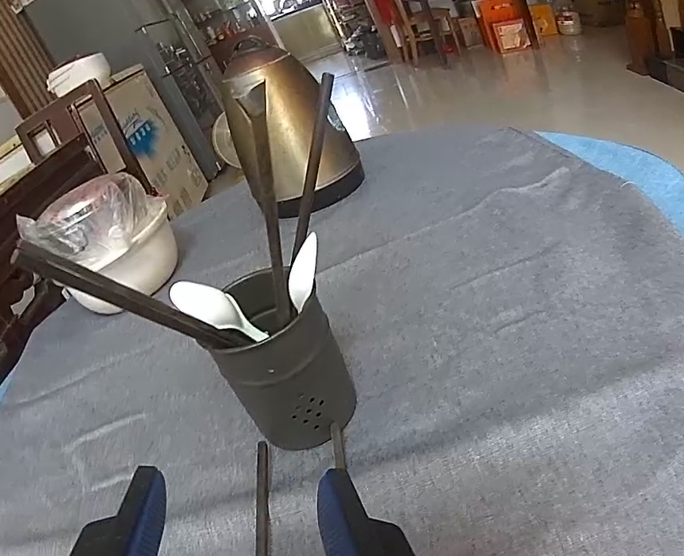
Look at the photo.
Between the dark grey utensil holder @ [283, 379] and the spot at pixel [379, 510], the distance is 9.8 cm.
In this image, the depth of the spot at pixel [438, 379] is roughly 33.7 cm.
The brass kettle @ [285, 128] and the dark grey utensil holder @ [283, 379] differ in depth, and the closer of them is the dark grey utensil holder.
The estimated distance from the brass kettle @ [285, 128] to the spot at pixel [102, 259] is 27.1 cm.
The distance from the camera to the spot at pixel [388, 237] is 52.0 cm.
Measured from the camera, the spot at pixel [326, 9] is 452.9 cm away.
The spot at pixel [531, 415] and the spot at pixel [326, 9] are 510.8 cm apart.
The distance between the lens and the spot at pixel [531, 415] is 28.7 cm.
